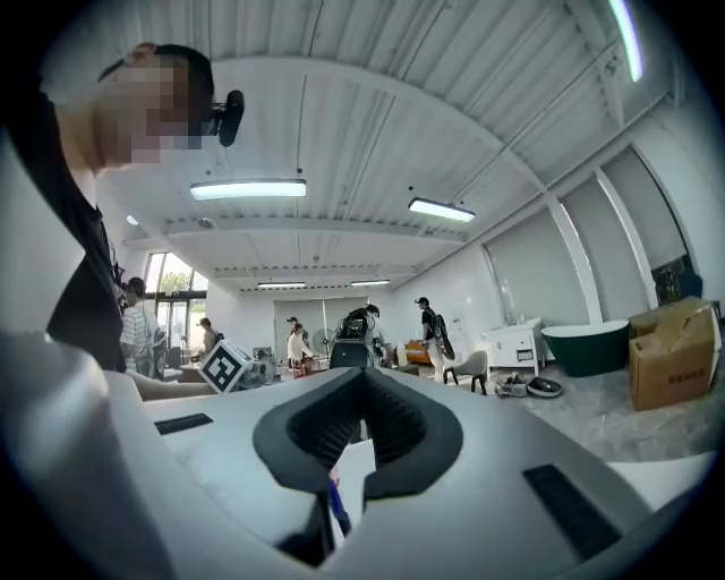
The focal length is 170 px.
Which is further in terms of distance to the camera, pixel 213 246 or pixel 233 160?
pixel 213 246

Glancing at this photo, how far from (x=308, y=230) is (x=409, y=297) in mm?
4373

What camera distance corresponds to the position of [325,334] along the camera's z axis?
567.9 cm

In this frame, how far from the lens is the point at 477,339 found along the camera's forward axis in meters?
3.32

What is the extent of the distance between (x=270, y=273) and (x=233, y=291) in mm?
1737

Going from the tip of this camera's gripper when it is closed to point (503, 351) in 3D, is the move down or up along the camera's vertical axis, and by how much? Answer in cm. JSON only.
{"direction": "down", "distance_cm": 110.2}

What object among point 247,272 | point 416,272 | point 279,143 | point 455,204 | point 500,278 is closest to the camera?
point 279,143

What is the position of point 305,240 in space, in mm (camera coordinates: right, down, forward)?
(-1025, -826, 3025)

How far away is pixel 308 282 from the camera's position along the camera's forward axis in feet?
17.51

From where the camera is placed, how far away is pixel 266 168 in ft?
4.88

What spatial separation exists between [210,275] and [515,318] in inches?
261.73

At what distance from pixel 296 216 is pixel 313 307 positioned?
413.4 centimetres

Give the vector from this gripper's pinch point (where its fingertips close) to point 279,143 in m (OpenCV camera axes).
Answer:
(-0.768, -1.406, 1.149)

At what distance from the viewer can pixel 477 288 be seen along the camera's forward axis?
11.127 feet

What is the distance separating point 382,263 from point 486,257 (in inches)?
101.67

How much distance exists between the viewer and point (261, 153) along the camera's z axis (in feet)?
4.28

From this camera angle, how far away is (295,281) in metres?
4.81

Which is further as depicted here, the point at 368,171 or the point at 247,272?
the point at 247,272

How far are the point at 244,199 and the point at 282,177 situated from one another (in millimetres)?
651

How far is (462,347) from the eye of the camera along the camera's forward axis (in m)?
3.62

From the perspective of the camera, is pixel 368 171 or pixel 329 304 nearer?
pixel 368 171

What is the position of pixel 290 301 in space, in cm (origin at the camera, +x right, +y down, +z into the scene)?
(-248.8, 59.1, 579.0)

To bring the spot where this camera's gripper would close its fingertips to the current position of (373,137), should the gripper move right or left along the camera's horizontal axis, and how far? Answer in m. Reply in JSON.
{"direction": "right", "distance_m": 0.130}

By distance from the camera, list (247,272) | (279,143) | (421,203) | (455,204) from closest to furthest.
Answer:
(279,143) → (421,203) → (455,204) → (247,272)

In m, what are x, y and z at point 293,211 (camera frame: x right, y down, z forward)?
(-0.948, -1.053, 2.228)

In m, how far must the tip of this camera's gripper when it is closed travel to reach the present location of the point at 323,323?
6.16

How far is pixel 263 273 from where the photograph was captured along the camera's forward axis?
3942mm
